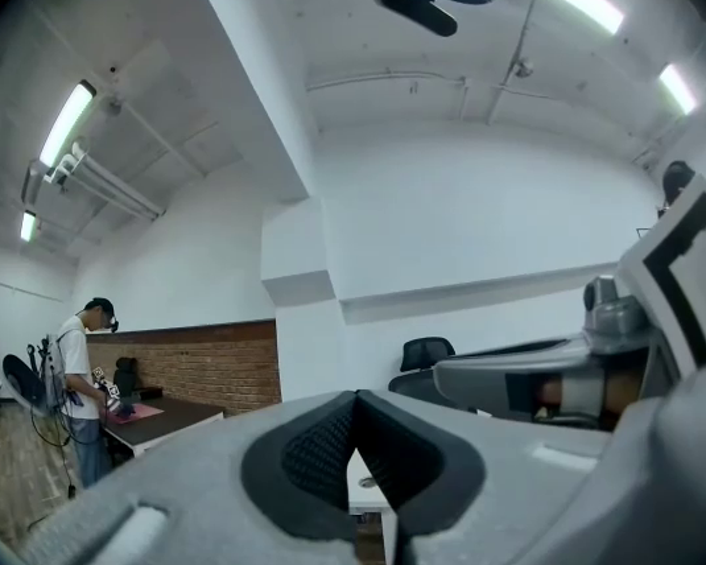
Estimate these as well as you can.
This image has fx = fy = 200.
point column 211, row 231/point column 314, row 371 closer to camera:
Point column 314, row 371.
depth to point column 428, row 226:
1.21 m.
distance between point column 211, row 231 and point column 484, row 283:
2.15 m.
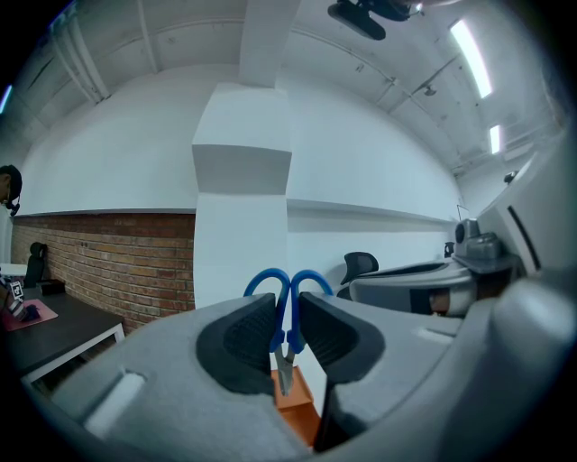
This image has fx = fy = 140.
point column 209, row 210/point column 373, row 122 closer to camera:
Point column 209, row 210.
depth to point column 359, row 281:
0.11 m.
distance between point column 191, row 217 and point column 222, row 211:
0.29 m.
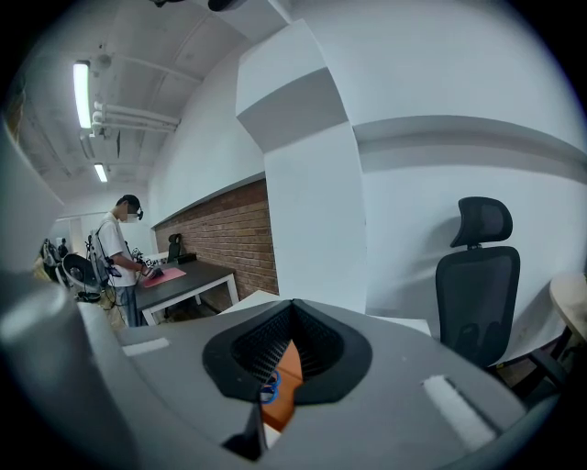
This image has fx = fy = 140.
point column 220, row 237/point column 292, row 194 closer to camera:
Point column 292, row 194.
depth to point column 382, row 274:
0.58 m.
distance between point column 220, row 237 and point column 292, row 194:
0.97 m.
